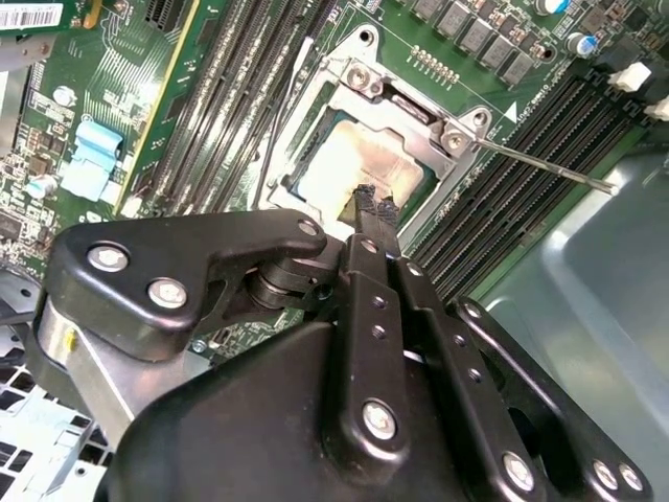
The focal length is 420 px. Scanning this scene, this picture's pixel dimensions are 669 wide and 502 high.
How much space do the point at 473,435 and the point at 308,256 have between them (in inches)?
2.33

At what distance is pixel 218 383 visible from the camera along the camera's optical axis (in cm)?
6.3

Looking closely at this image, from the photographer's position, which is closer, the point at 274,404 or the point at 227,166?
the point at 274,404

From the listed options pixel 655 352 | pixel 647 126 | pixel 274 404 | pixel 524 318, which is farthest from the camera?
pixel 524 318

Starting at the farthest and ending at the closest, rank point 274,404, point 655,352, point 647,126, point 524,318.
point 524,318
point 647,126
point 655,352
point 274,404

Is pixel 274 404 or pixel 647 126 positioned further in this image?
pixel 647 126

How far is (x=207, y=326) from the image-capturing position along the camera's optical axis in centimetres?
9.5

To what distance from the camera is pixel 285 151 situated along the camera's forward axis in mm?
176

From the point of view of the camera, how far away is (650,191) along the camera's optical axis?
16.3 cm

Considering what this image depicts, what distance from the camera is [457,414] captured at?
2.96 inches

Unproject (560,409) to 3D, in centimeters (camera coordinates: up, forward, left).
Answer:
(-3.7, 9.4, -5.2)

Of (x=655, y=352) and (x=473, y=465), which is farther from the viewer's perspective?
(x=655, y=352)

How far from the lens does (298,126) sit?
0.171 metres

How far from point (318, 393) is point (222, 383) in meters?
0.017

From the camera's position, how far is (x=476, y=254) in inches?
7.82

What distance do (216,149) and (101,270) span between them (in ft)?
0.389

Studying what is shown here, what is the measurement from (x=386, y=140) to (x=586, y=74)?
0.074 metres

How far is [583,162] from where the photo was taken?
6.82 inches

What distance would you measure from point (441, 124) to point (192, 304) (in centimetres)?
13.4

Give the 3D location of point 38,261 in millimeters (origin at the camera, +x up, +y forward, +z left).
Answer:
(-7, 211, 152)

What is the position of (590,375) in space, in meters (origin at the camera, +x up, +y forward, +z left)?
(-0.045, 0.145, -0.091)

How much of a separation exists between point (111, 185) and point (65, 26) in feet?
0.234

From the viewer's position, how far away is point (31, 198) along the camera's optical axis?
193 mm
